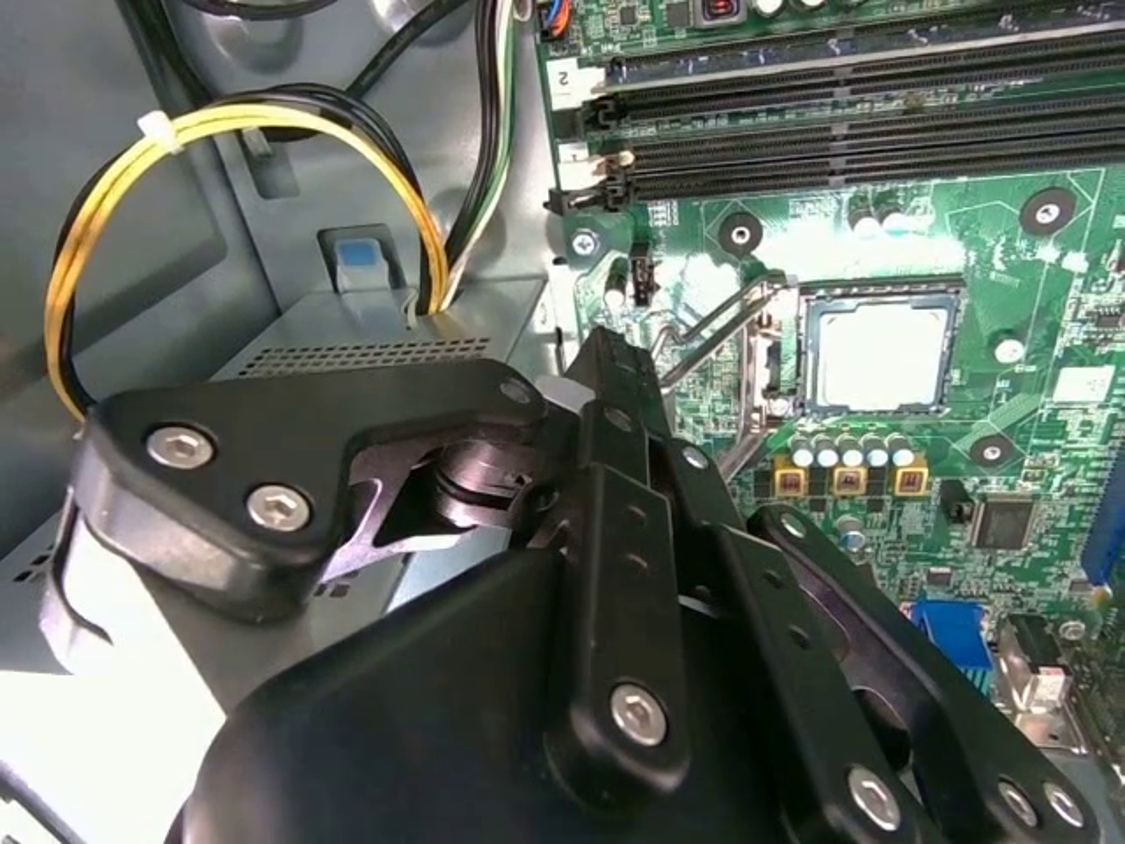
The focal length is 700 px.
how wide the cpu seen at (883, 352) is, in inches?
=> 1.5
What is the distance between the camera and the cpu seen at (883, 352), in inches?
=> 7.8
